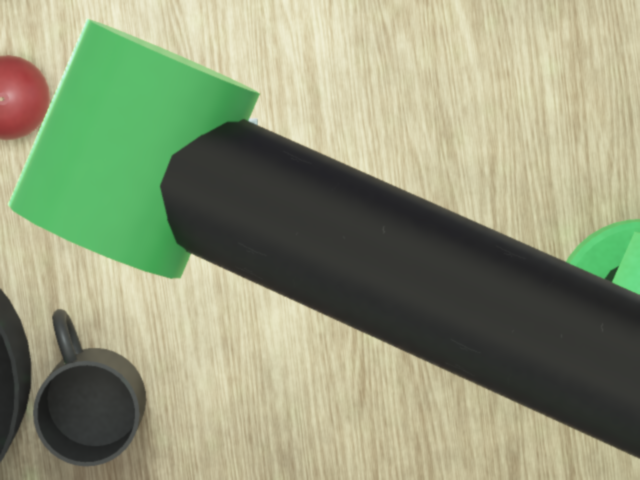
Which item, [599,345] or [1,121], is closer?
[599,345]

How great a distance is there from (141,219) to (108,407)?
68.2 centimetres

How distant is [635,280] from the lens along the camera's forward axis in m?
1.824

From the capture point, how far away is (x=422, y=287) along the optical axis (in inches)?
52.55

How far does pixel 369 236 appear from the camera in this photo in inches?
52.84

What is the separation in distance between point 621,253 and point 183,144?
69.0 cm

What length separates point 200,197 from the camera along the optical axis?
4.462ft

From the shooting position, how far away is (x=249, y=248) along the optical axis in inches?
53.53

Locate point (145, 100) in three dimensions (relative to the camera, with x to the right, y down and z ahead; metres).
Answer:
(-0.086, -0.068, 1.357)

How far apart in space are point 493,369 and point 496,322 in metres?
0.024

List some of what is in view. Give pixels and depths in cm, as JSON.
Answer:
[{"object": "mug", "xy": [88, 401], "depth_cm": 203.0}]

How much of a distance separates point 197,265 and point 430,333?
0.702m

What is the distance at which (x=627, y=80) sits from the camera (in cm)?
201.6

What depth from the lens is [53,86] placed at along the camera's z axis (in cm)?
201.6

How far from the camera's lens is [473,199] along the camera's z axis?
6.637 feet

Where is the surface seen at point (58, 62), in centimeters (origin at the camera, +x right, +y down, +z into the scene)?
(-19.1, -12.9, 201.5)

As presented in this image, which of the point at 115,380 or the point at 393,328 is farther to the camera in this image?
the point at 115,380
